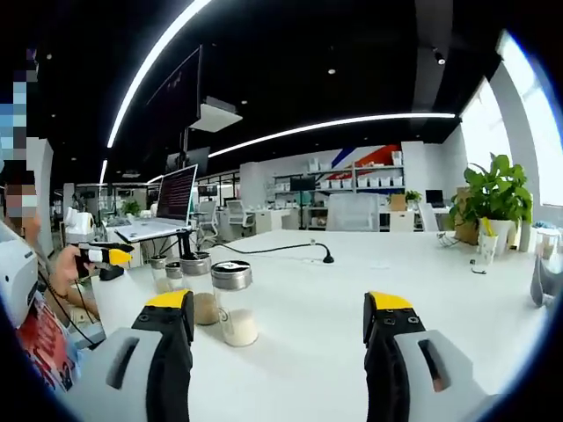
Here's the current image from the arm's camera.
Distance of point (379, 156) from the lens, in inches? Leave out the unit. 174.9
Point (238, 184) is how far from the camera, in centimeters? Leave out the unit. 582.0
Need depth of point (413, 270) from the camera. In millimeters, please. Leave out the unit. 407
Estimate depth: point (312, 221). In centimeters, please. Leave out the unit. 517.1
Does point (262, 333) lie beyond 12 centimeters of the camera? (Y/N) Y
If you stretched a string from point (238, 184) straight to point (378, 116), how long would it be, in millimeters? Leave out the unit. 4475
